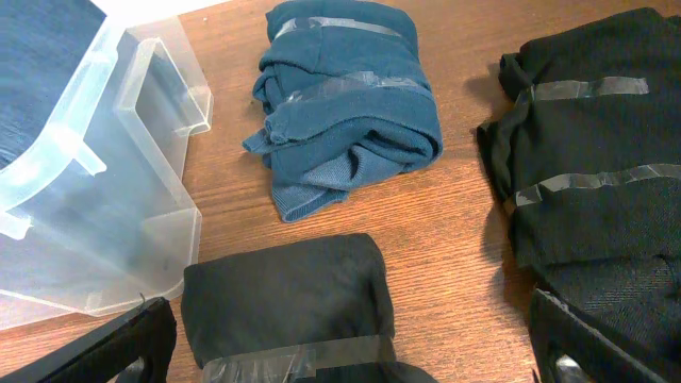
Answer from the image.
(1) does the surface at (26, 193) sit closer to the lens than the small black taped roll near (283, 298) does
Reply YES or NO.
Solution: YES
(2) does the surface at (185, 318) sit closer to the lens than the surface at (301, 128) does
Reply YES or NO.
Solution: YES
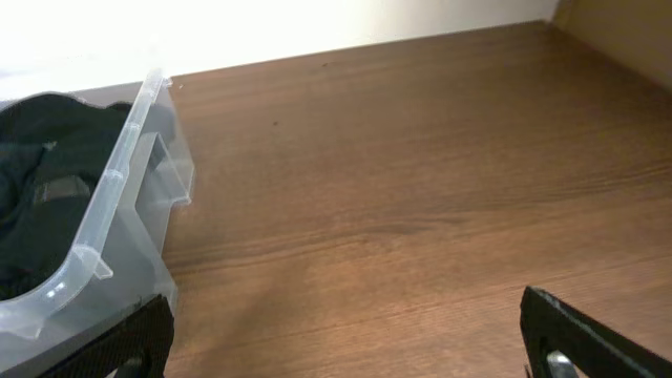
(3) does the surface at (177, 259) sit closer to the lens than the container near (105, 227) does
Reply YES or NO.
Solution: NO
(4) does the surface at (463, 351) sit closer to the lens than the surface at (172, 161) does
Reply YES or NO.
Solution: YES
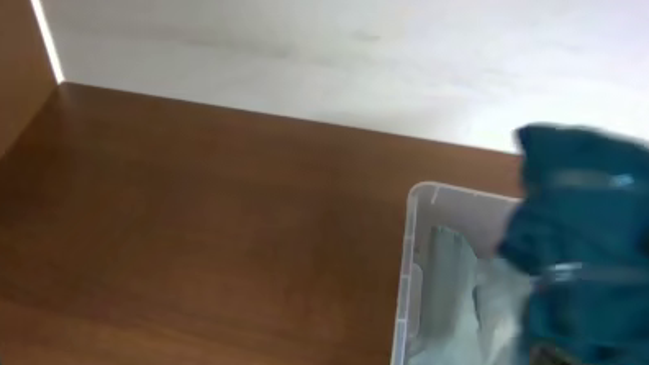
(5) does the white wall near (399, 7) sit closer to the lens than the held garment near (612, 269) does
Reply YES or NO.
Solution: NO
